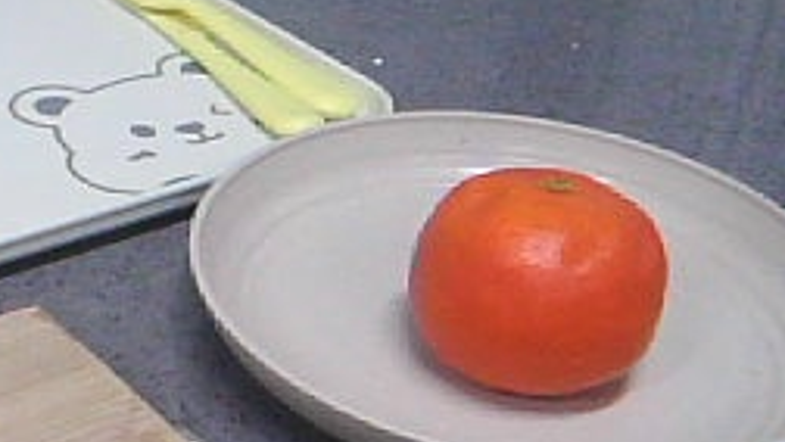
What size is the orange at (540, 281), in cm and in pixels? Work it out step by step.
Actual size ≈ 6.9 cm
Edges: (409, 281), (665, 281)
Size in pixels = 665 - 409 = 256 px
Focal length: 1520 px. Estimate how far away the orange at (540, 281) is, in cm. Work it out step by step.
Depth = focal length * actual size / size in pixels = 1520 * 6.9 / 256 = 41.0 cm
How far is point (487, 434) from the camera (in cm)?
42.5
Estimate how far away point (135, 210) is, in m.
0.503
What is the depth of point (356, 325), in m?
0.469
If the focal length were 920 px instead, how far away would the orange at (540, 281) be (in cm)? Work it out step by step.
Depth = focal length * actual size / size in pixels = 920 * 6.9 / 256 = 24.8 cm
